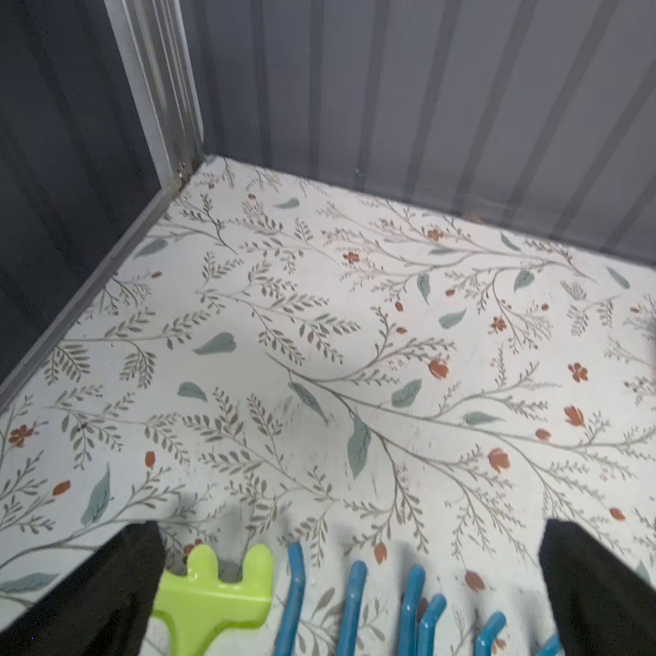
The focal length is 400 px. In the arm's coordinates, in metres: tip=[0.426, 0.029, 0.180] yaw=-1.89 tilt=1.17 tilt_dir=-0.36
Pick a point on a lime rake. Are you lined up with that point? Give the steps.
Lime rake: at (213, 602)
Where the gripper would land, going straight down: (319, 618)
Offset right in the image ≈ -0.056 m
Offset up in the image ≈ 0.005 m
Image right, in the arm's axes = (cos(yaw), sin(yaw)) = (cos(-1.89), sin(-1.89)) = (-0.314, -0.949)
Image up, in the arm's axes = (-sin(yaw), cos(yaw)) = (0.949, -0.314)
Move = offset right · image right + offset up · image up = -0.056 · (-0.314, -0.949) + 0.005 · (0.949, -0.314) = (0.022, 0.052) m
Goal = tip + move = (0.426, 0.029) + (0.022, 0.052) = (0.448, 0.081) m
Distance to move = √(0.022² + 0.052²) = 0.056 m
Lined up (within 0.02 m)? 0.056 ≥ 0.02, so no
